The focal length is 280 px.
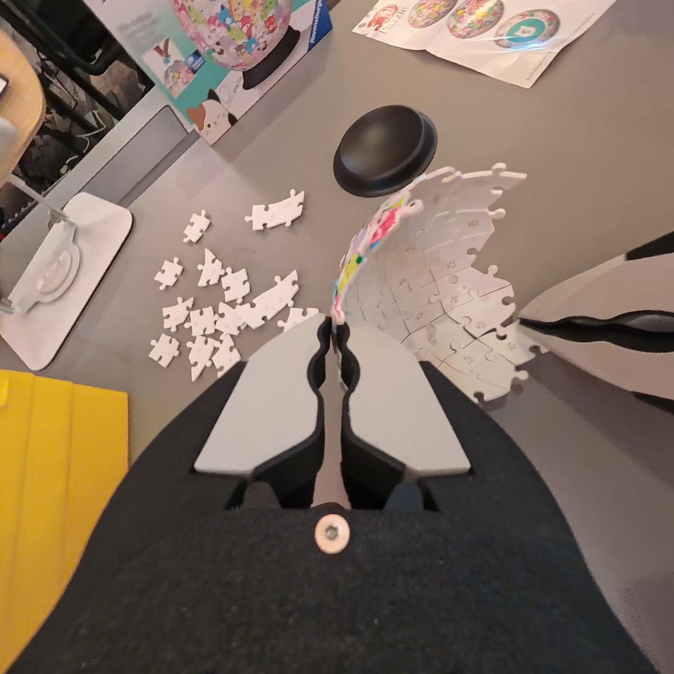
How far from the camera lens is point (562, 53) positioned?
0.712ft

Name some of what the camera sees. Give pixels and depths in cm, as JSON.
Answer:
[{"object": "printed leaflet", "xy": [474, 36], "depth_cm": 24.7}, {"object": "yellow bin", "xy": [54, 474], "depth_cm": 20.2}, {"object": "white base plate", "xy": [54, 277], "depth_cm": 36.2}, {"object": "black round stand", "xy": [383, 149], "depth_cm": 23.6}, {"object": "puzzle box", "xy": [237, 54], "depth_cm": 29.0}, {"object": "partly built puzzle ball", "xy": [437, 284], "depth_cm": 18.1}]

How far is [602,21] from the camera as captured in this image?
0.697 ft

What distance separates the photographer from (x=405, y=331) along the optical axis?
0.18 meters

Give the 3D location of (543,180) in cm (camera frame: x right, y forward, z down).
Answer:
(14.4, 19.8, -10.9)

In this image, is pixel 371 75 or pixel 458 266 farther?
pixel 371 75

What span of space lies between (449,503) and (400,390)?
0.03m

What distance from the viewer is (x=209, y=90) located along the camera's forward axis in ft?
0.97

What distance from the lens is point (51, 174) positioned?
189.5 cm

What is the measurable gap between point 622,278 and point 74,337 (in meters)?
0.48

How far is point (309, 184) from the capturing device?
27.1cm

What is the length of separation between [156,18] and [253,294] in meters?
0.25

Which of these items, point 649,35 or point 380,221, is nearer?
point 380,221

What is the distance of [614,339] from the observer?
123 mm

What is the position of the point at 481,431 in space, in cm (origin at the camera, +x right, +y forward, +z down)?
(3.7, 7.2, 2.4)

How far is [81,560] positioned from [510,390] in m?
0.18

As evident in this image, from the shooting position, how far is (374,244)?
0.322ft

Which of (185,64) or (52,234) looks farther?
(52,234)
